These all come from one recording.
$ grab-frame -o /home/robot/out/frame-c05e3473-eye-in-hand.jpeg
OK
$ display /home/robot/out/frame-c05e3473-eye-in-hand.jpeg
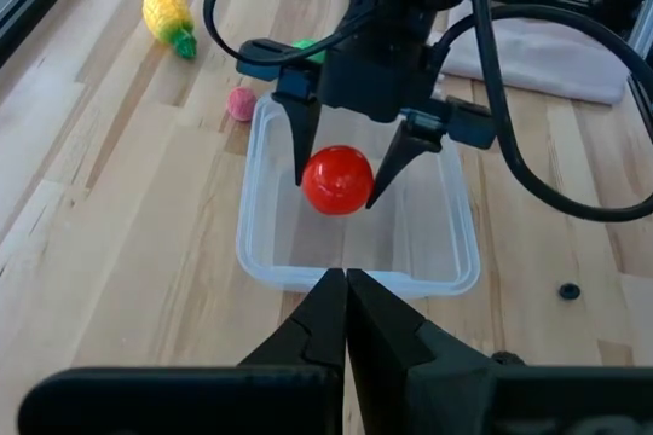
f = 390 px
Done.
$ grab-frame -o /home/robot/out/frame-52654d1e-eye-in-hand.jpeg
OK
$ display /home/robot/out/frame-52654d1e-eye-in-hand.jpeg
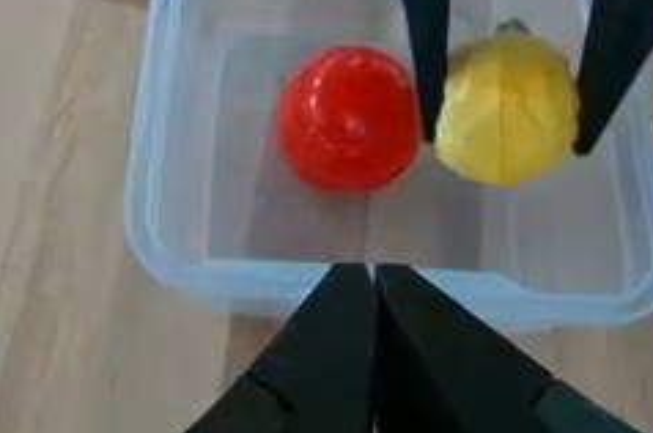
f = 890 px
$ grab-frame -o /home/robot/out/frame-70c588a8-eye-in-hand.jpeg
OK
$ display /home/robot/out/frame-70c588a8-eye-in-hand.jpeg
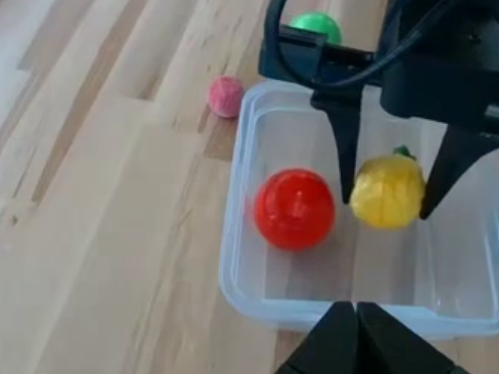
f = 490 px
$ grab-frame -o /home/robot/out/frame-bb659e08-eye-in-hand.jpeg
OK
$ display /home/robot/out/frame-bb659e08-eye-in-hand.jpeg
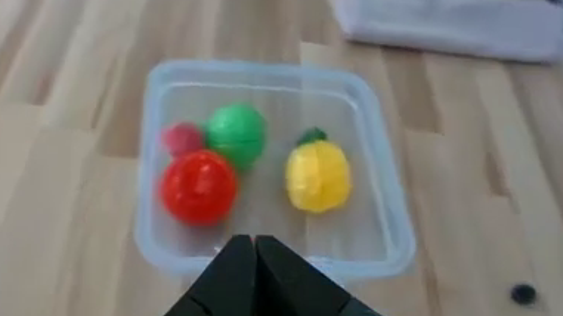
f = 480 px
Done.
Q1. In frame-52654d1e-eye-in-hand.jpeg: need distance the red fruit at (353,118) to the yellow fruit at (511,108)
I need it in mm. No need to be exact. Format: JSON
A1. {"result_mm": 71}

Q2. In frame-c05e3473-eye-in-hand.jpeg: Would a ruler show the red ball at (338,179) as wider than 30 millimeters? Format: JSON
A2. {"result": true}

